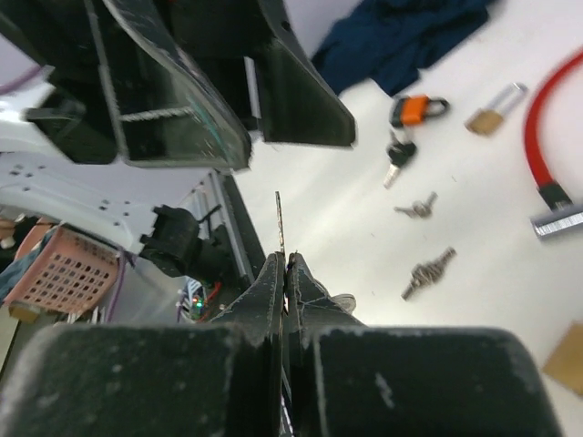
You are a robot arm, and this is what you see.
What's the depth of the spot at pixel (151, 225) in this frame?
48.9 cm
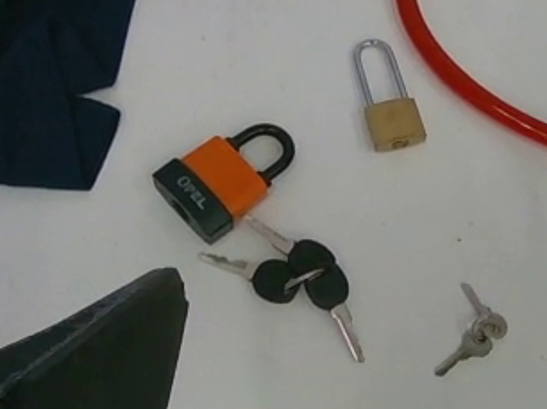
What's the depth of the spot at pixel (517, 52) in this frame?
41.2 cm
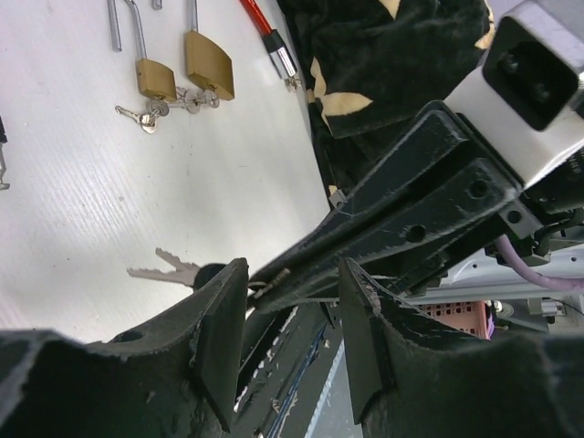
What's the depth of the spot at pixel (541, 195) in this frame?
20.0 cm
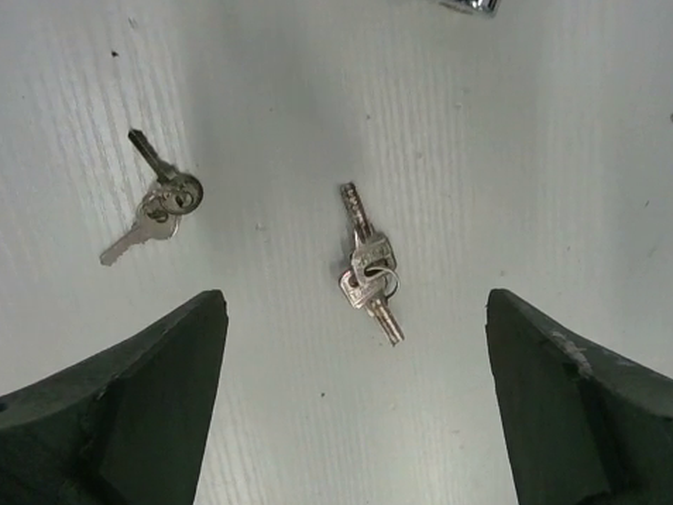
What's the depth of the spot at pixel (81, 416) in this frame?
7.6 cm
